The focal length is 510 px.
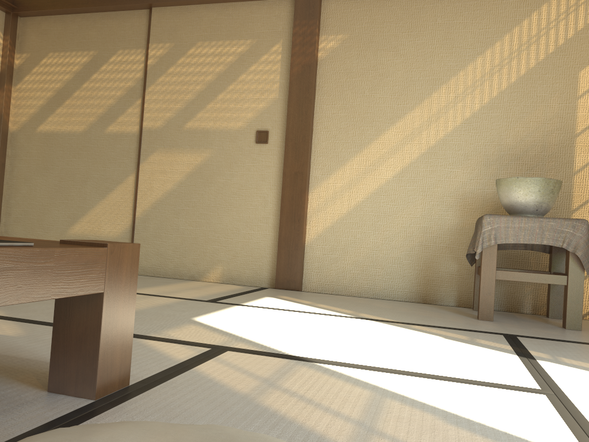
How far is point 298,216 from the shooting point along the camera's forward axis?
12.3 feet

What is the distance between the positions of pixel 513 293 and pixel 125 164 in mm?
3167

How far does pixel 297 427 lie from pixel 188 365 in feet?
1.73

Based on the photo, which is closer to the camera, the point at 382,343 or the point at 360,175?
the point at 382,343

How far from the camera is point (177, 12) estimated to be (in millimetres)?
4202

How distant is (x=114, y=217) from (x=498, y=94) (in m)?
3.14

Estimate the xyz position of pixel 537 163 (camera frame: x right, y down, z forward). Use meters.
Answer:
(1.62, -0.38, 3.39)

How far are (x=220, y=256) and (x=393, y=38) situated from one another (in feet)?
6.83

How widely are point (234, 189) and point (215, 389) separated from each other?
2809 mm

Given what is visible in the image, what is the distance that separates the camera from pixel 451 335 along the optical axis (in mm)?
2276

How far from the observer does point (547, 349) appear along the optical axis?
2.12m

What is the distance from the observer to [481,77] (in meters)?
3.52

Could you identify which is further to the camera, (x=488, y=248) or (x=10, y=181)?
(x=10, y=181)

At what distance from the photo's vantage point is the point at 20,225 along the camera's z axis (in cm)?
456

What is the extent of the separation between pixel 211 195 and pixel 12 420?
10.2ft

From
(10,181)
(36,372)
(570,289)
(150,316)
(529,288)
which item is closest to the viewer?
(36,372)

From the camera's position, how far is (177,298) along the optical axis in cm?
288

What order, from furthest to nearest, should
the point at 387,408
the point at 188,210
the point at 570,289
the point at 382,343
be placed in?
the point at 188,210 → the point at 570,289 → the point at 382,343 → the point at 387,408

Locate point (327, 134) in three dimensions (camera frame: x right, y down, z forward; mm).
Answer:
(246, -640, 3798)

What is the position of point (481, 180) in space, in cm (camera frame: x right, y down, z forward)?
(128, -28, 349)

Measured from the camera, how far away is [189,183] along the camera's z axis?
13.4 ft

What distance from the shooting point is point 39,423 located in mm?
983

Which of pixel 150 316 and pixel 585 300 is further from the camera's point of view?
pixel 585 300
